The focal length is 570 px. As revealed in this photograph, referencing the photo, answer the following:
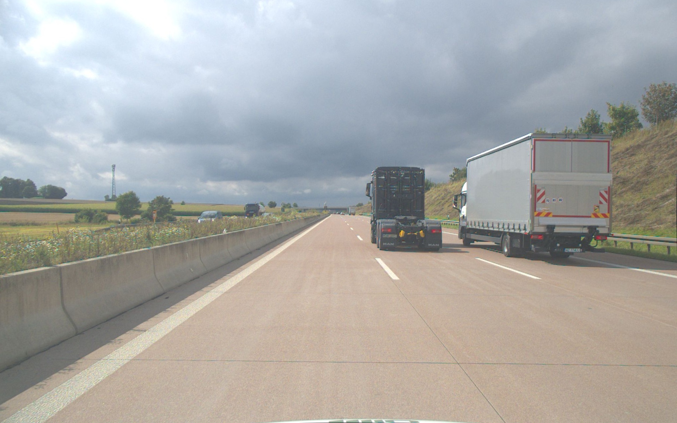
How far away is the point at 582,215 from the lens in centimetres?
1677

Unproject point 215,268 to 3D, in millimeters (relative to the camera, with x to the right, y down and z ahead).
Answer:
(-3317, 1471, 14677)

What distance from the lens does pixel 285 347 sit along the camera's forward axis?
6.47 metres

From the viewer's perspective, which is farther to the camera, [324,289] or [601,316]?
[324,289]

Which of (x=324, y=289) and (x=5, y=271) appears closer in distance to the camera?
(x=5, y=271)

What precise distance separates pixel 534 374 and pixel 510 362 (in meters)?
0.39

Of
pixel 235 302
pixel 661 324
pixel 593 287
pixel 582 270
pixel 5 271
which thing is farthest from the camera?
pixel 582 270

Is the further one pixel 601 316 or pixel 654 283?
pixel 654 283

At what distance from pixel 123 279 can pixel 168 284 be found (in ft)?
6.42

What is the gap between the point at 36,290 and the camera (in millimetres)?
6302

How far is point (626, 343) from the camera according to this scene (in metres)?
6.89

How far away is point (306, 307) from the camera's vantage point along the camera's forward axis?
9096 millimetres

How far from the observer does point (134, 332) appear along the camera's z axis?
7.15m

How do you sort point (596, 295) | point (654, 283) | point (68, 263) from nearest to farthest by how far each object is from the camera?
1. point (68, 263)
2. point (596, 295)
3. point (654, 283)

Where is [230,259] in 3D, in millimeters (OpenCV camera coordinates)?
(-3370, 1467, 16917)

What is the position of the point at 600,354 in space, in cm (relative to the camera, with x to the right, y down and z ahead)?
(284, 155, 631)

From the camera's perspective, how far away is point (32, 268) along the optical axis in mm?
6579

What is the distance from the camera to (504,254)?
21.5m

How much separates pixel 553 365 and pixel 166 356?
4.05 meters

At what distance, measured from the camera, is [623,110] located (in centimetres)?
6348

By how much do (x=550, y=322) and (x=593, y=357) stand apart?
6.23 feet

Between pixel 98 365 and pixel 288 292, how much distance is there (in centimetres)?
539

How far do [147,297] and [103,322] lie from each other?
1883 mm
